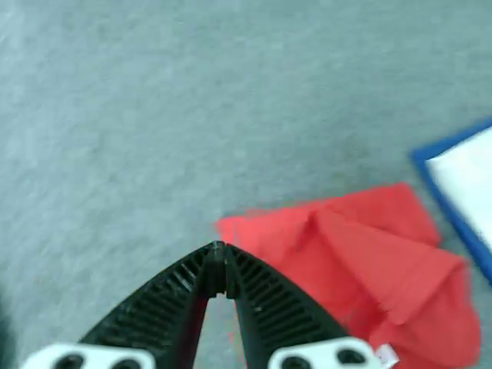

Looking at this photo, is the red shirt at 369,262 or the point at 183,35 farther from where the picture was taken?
point at 183,35
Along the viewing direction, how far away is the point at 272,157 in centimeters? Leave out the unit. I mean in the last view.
30.1
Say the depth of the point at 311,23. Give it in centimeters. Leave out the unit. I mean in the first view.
32.7
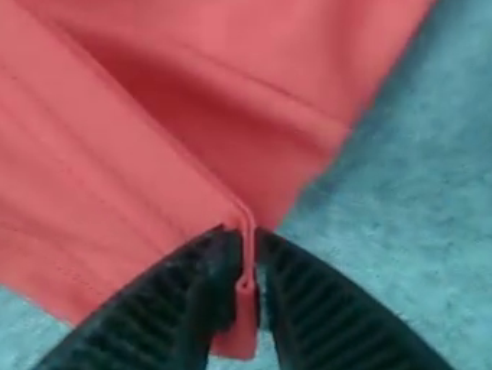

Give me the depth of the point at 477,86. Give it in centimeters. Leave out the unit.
16.6
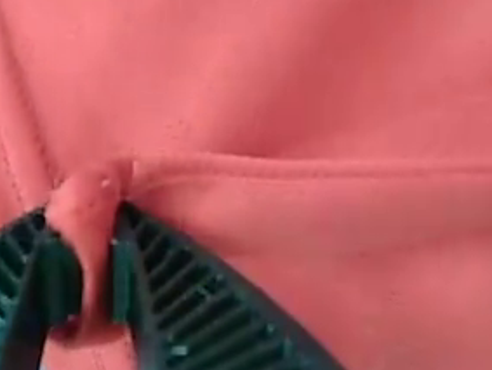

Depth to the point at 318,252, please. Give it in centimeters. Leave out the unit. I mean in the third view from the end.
27.8
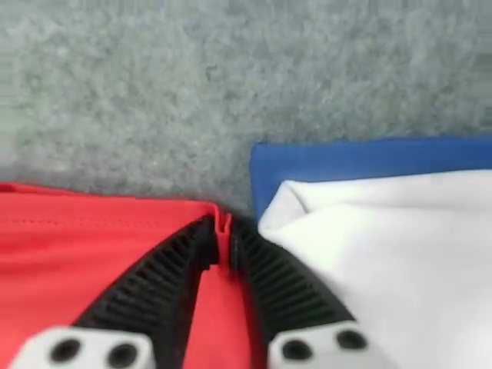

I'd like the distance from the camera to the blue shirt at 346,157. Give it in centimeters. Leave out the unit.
10.1
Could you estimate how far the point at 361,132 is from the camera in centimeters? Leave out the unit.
11.0
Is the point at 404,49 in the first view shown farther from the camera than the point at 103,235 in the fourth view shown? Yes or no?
Yes
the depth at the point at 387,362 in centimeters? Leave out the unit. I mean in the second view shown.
9.4
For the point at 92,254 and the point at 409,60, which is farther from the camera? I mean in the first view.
point at 409,60
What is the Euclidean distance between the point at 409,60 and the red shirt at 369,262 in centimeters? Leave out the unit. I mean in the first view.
19.3
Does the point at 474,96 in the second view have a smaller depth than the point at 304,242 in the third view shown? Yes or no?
No
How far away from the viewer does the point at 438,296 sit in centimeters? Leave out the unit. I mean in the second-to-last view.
14.6
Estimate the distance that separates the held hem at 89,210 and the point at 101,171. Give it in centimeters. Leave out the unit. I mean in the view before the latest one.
1.0
